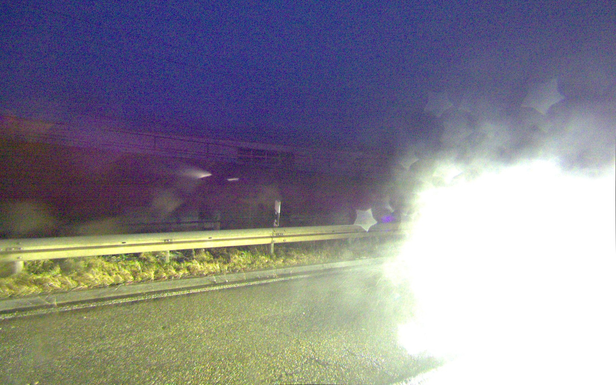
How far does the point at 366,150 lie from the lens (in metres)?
29.9

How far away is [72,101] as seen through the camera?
19.5 metres

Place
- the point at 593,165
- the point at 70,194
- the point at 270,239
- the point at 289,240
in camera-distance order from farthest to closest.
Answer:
the point at 593,165, the point at 70,194, the point at 289,240, the point at 270,239

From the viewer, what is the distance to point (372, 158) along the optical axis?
30151mm

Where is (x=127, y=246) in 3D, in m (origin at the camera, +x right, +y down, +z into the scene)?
(-2.87, 0.78, 4.95)

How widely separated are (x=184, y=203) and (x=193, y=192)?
0.96 meters

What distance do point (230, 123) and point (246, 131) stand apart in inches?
55.3

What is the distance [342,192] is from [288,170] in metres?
5.61

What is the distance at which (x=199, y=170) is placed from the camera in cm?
1597

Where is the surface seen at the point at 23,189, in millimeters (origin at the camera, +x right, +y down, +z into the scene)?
(-16892, -309, 18622)

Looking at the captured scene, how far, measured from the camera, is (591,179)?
24749 mm

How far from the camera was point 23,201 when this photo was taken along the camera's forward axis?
1863 cm

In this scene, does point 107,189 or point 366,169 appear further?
point 366,169

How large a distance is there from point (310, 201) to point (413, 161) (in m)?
12.5

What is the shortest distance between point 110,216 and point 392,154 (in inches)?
956

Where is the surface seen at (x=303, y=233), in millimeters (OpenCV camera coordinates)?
(-143, 763, 6576)

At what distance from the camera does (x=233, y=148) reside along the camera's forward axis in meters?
24.1

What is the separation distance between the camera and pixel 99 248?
15.6ft

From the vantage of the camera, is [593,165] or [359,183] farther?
[593,165]

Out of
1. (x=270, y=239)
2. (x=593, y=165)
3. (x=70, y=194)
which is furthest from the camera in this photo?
(x=593, y=165)

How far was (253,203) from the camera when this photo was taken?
29874mm

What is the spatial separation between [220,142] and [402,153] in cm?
1818
